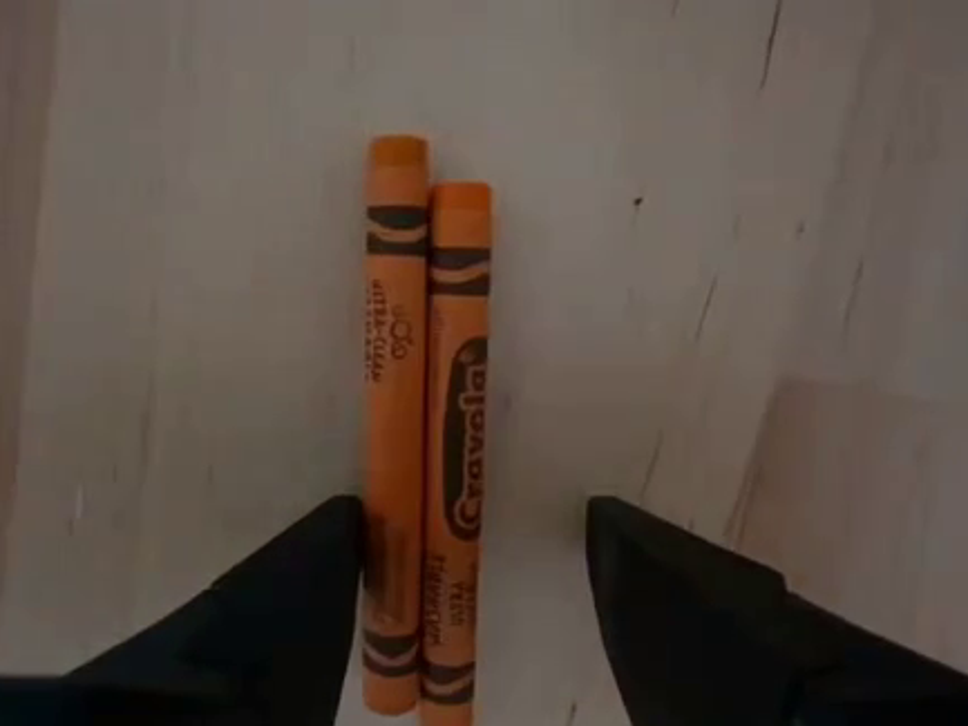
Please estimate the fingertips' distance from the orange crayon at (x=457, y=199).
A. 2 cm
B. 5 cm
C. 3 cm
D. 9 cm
B
